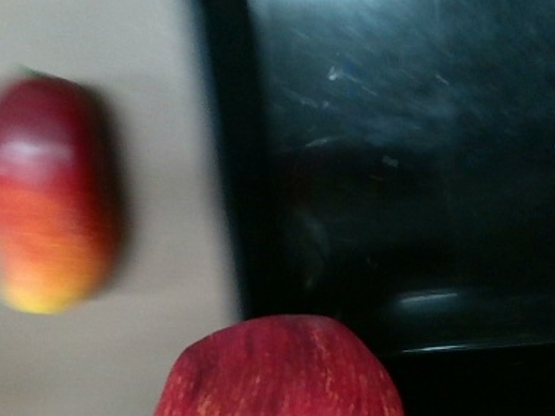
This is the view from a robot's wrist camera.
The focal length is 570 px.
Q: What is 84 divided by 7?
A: 12
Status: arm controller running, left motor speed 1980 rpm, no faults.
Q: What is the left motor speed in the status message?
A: The left motor speed is 1980 rpm.
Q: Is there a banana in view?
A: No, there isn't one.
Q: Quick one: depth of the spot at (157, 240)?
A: Roughly 0.321 m
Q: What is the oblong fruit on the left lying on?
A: A pale, plain surface
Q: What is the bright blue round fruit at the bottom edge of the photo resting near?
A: The round fruit at the bottom edge is red, not blue, and it appears near the edge of a black, shiny object.
